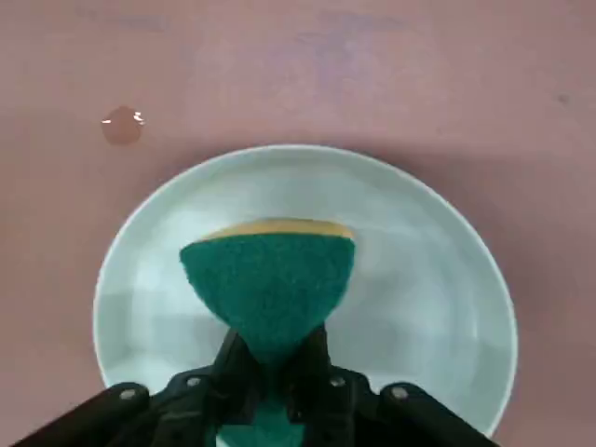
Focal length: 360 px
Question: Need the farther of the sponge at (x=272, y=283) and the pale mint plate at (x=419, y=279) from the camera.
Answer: The pale mint plate.

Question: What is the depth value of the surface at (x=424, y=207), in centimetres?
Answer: 14.1 cm.

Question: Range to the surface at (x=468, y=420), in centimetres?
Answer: 15.9 cm.

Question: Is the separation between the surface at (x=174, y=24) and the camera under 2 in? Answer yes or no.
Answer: No.

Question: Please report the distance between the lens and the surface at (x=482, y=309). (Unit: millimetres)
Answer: 149 mm.

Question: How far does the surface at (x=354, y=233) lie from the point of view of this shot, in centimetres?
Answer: 15.6 cm.

